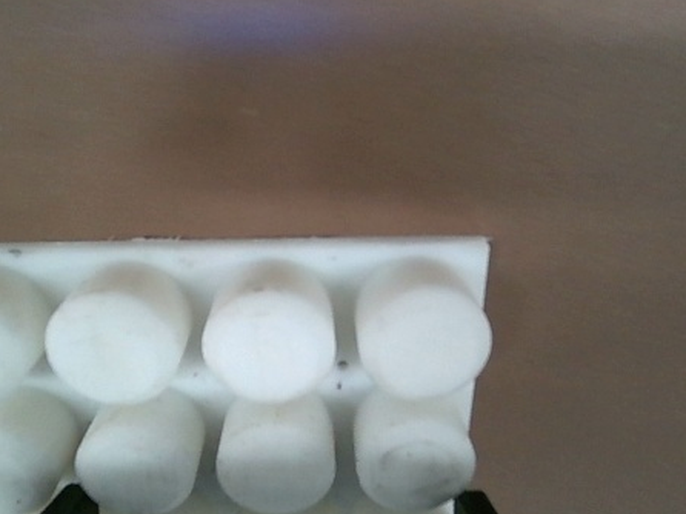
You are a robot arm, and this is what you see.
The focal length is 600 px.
1. Give me the depth of the spot at pixel (648, 317). A rough figure will do.
0.14 m
2. Estimate depth: the spot at pixel (357, 125). A rough figure will do.
0.12 m
3. Of the spot at pixel (576, 430) and the spot at pixel (463, 176), which is a longer way from the camera?
the spot at pixel (576, 430)
4. The spot at pixel (679, 16): more than 0.21 m from the lens or not? (yes/no)
no
5. I'm wondering how far the spot at pixel (357, 125) is from the spot at pixel (648, 317). A rough figure will do.
0.08 m
6. Could you tell me how far apart the spot at pixel (576, 430) and the spot at pixel (346, 413) really are? A rough figure will do.
0.06 m
